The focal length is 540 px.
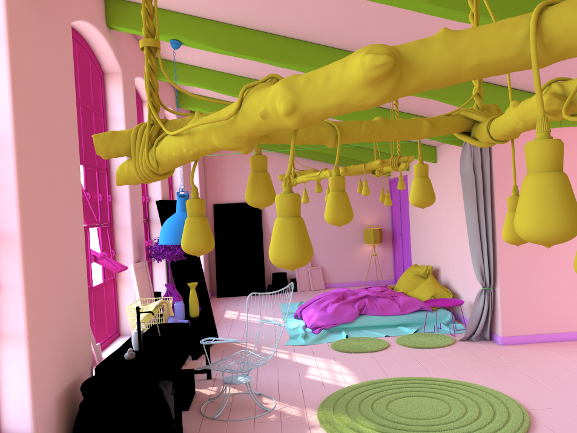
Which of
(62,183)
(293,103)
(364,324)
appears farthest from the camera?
(364,324)

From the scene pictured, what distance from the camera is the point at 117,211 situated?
577cm

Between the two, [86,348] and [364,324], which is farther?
[364,324]

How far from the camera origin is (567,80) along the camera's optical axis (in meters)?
1.33

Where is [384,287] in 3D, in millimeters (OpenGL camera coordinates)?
(1808, -1341, -10048)

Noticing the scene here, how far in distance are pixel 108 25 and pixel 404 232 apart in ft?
27.5

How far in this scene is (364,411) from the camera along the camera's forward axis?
4.97 metres

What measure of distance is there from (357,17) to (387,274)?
9.40 m

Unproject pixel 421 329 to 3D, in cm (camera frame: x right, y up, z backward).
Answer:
(205, -175, -827)

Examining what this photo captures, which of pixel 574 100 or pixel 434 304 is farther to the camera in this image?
pixel 434 304

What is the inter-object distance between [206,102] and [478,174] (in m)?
4.70

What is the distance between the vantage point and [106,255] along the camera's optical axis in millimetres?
5367

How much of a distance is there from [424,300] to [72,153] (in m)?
6.40

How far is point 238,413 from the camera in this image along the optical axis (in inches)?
206

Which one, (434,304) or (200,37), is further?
(434,304)

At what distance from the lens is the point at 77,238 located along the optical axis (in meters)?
4.11

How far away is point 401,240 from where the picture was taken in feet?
40.2

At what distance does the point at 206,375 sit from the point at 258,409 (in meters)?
1.41

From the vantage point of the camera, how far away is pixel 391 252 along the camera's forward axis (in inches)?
518

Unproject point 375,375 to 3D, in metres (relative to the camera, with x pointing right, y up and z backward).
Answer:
(1.00, -1.84, -6.16)

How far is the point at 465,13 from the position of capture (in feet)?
10.9

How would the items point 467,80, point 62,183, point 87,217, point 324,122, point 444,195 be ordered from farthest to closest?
point 444,195, point 87,217, point 62,183, point 324,122, point 467,80

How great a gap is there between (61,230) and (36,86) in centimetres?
98
